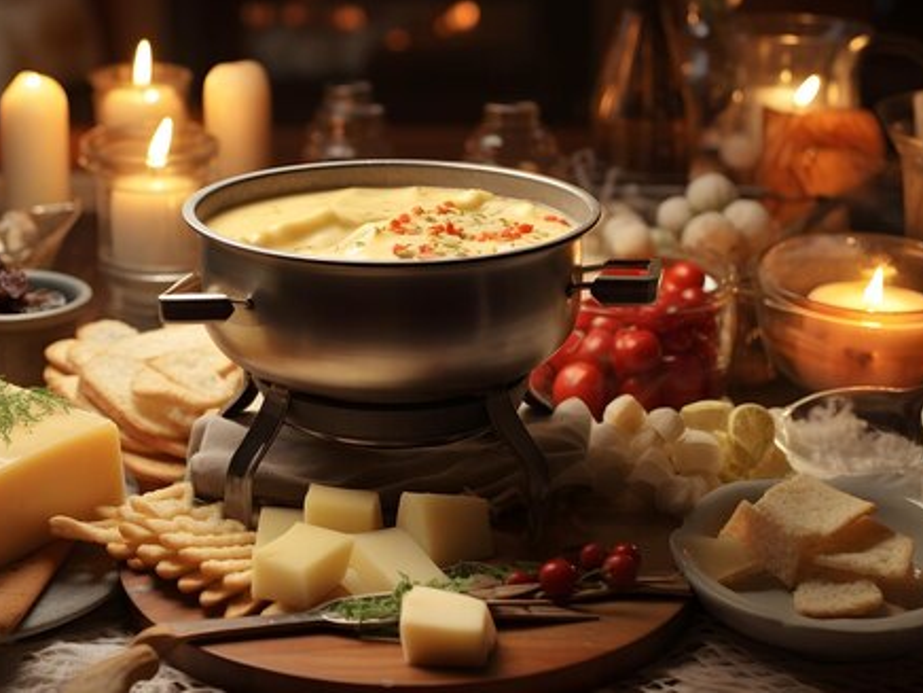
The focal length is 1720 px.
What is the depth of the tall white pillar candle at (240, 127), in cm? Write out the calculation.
Endpoints: (233, 62), (242, 174)
Actual size: about 17.4 cm
Apparent size = sqrt((242 - 233)^2 + (174 - 62)^2) = 112 px
Distance from the camera = focal length * actual size / apparent size = 1720 * 17.4 / 112 = 267.2 cm
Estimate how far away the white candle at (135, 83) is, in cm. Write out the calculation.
Endpoints: (92, 80), (190, 80)
Actual size: about 15.4 cm
Apparent size = 190 - 92 = 98 px
Distance from the camera = focal length * actual size / apparent size = 1720 * 15.4 / 98 = 270.3 cm
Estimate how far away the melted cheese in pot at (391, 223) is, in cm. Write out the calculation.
Endpoints: (207, 223), (573, 223)
Actual size: about 39.2 cm
Apparent size = 573 - 207 = 366 px
Distance from the camera = focal length * actual size / apparent size = 1720 * 39.2 / 366 = 184.2 cm
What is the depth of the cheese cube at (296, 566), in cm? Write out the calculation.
Endpoints: (251, 565), (348, 565)
Actual size: about 9.1 cm
Apparent size = 348 - 251 = 97 px
Distance from the camera = focal length * actual size / apparent size = 1720 * 9.1 / 97 = 161.4 cm
